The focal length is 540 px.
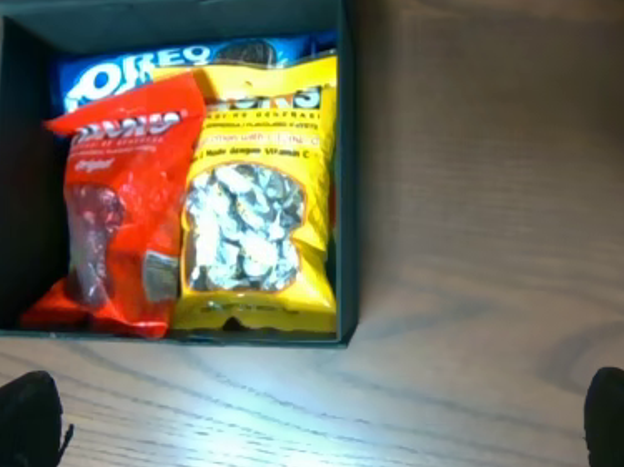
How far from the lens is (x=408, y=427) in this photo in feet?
1.087

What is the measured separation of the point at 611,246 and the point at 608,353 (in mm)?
63

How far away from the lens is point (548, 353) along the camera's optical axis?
0.322m

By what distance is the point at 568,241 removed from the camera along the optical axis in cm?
32.4

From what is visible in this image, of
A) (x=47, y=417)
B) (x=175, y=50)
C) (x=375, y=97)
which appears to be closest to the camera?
(x=47, y=417)

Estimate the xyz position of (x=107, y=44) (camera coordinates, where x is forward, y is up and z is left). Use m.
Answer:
(0.329, 0.117, 0.126)

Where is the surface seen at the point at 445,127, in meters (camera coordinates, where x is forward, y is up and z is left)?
(0.338, 0.067, -0.084)

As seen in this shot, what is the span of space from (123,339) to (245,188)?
0.101m

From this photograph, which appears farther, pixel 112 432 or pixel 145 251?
pixel 112 432

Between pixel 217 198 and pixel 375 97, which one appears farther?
pixel 375 97

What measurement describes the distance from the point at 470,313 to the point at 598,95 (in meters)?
0.155

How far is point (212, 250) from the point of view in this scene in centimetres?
30.5

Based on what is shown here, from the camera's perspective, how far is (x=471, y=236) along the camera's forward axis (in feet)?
1.090

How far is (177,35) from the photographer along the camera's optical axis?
0.316 m

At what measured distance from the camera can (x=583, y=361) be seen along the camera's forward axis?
0.319 metres

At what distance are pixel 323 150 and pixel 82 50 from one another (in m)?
0.172

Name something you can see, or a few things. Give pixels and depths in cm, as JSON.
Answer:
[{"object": "container", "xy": [0, 168], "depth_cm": 30.4}]

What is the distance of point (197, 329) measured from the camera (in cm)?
30.2
